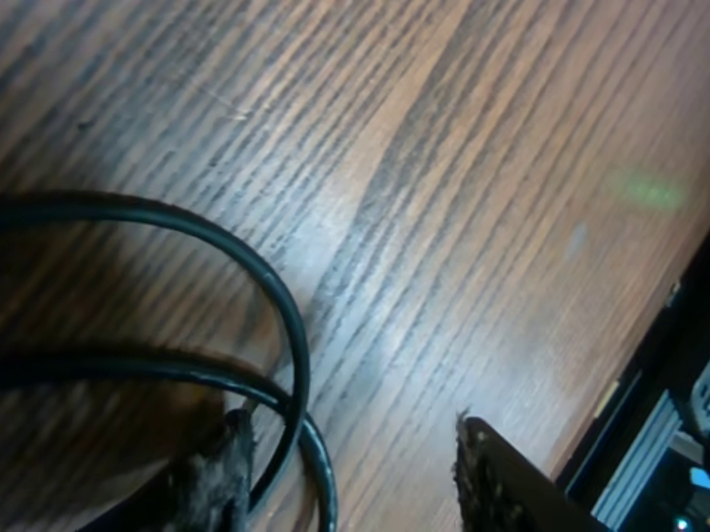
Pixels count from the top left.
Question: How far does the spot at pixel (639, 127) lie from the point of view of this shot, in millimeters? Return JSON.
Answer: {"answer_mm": 160}

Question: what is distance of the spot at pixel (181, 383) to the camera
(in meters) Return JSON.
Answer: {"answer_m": 0.090}

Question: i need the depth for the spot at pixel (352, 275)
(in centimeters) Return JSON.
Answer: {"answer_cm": 10.6}

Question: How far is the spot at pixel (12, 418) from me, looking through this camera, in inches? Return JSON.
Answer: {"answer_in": 2.9}

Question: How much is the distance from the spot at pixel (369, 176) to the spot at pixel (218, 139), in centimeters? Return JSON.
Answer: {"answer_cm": 3.3}

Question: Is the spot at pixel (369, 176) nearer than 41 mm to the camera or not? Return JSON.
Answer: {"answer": false}

